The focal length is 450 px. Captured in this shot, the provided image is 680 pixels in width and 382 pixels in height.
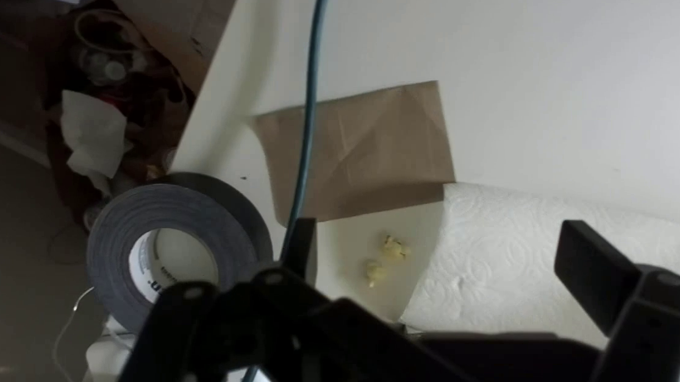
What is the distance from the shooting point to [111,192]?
881mm

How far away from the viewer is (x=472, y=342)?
0.312 feet

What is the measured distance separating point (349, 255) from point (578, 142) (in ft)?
0.73

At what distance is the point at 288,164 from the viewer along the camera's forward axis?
407 mm

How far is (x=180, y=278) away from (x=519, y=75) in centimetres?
36.6

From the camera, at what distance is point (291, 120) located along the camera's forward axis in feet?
1.30

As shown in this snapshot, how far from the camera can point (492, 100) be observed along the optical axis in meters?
0.37

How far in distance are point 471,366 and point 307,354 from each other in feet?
0.11

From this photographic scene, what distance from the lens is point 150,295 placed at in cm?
41.1

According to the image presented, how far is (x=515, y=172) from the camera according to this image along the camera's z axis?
38.5 cm

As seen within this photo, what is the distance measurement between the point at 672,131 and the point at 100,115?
2.587ft

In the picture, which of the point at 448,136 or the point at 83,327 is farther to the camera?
the point at 83,327

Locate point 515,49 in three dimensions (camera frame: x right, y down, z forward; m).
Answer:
(0.144, -0.116, 0.363)

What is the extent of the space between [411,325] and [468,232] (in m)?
0.11

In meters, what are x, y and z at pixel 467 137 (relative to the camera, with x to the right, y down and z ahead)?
(0.110, -0.046, 0.383)

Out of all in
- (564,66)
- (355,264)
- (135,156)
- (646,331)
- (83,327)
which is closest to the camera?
(646,331)

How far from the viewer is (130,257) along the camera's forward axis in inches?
15.63

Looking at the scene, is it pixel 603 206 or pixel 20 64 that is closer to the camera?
pixel 603 206

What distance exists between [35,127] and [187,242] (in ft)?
3.54

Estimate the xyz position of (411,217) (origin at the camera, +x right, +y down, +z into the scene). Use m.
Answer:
(0.065, 0.024, 0.401)

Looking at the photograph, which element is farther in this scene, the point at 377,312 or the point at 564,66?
the point at 377,312

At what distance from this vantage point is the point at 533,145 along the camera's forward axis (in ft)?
1.24

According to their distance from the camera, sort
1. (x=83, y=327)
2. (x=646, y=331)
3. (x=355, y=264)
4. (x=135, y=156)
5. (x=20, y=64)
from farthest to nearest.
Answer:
(x=20, y=64) → (x=135, y=156) → (x=83, y=327) → (x=355, y=264) → (x=646, y=331)
